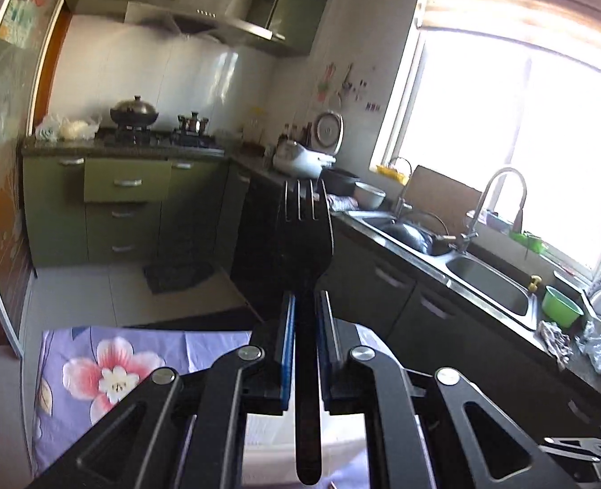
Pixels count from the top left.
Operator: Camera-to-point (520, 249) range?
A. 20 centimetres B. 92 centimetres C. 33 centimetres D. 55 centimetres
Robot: B.
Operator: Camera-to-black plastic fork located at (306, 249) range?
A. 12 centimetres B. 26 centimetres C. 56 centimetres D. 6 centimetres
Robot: A.
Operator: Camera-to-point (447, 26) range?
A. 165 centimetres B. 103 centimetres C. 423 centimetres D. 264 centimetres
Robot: B.
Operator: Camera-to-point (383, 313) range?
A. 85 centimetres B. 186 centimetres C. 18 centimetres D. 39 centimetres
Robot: A.
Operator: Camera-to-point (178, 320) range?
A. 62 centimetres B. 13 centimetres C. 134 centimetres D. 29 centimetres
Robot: C.
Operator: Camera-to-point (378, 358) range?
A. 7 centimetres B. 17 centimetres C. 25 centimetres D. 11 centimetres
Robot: A.
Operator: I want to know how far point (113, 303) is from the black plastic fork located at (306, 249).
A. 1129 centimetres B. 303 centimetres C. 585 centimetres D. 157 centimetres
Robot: D.
